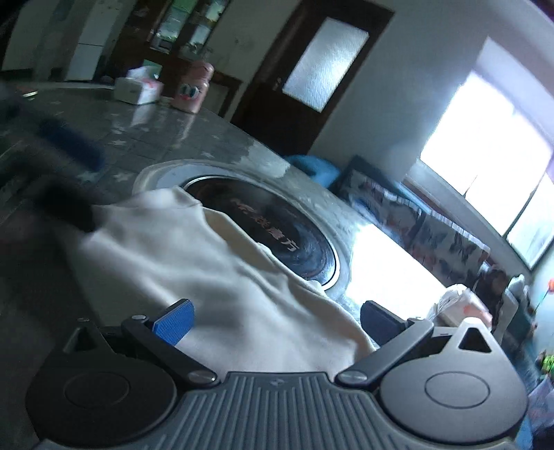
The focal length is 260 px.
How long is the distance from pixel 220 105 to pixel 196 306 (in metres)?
2.53

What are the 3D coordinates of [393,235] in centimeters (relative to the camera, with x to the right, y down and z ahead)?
(77.8, -3.3, 160.6)

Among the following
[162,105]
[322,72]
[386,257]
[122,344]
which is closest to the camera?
[122,344]

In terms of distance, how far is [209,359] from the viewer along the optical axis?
130 millimetres

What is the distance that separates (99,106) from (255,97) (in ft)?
7.49

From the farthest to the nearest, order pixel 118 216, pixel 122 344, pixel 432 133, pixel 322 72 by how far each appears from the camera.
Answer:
pixel 322 72 > pixel 432 133 > pixel 118 216 > pixel 122 344

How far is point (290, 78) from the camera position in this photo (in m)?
2.21

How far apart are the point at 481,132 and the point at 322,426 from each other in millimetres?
3014

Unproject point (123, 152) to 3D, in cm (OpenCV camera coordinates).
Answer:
(-21.0, -12.0, 29.3)

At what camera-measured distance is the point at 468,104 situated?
5.964ft

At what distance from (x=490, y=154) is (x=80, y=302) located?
308.1 centimetres

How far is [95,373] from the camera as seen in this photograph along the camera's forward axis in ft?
0.14

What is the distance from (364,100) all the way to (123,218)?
6.867 ft

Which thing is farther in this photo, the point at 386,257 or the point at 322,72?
the point at 322,72

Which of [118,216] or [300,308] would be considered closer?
[118,216]

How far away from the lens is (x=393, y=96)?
1648 millimetres

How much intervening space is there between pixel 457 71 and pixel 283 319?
2312 mm

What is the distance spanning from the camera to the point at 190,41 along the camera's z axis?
235.8 cm

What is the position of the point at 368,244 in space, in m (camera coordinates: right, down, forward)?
(0.174, 0.009, 0.471)

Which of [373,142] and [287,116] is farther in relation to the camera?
[287,116]

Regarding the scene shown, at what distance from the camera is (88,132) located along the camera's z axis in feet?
0.94

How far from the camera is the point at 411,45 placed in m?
1.41

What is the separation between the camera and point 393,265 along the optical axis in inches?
17.95
